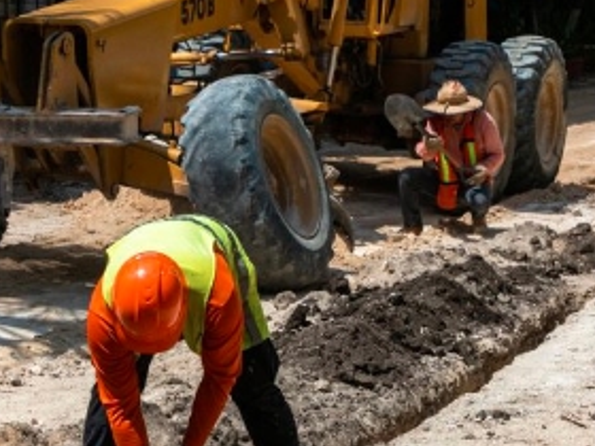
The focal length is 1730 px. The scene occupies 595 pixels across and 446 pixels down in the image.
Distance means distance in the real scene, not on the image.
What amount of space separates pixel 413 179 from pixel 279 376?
4.62 m

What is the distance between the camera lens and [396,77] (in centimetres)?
1293

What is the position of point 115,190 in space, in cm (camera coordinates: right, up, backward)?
(-100, 18, -944)

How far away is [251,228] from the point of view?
895 cm

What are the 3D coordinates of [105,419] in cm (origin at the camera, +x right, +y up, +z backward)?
(-62, -63, -553)

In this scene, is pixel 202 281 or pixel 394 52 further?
pixel 394 52

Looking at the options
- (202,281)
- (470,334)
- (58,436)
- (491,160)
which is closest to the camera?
(202,281)

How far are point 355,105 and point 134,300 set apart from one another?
803cm

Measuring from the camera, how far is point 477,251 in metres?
10.7

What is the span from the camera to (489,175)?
11.7m

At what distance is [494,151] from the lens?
11863mm

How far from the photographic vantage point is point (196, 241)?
515 cm

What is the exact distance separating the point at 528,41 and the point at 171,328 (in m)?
9.58

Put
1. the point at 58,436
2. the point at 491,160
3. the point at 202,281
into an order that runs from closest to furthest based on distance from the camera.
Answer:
the point at 202,281 < the point at 58,436 < the point at 491,160

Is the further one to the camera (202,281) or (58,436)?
(58,436)

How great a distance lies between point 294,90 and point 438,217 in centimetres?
141

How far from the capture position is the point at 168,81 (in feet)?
32.8

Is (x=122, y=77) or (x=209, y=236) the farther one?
(x=122, y=77)

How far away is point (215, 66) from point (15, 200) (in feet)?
7.58

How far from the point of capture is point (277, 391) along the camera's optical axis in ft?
18.8

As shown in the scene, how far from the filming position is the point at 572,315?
9639mm

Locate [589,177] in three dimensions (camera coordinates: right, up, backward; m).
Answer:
(2.54, 0.40, -15.20)

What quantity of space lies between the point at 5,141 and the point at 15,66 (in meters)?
0.74
